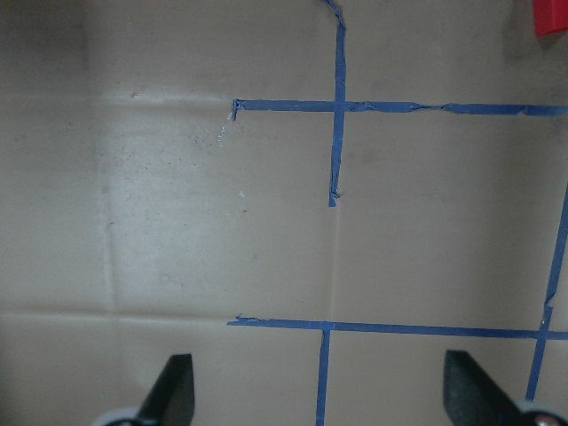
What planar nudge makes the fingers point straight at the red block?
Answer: Right by 21.8 centimeters, then up by 20.6 centimeters.
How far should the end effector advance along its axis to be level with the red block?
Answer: 22.3 centimeters.
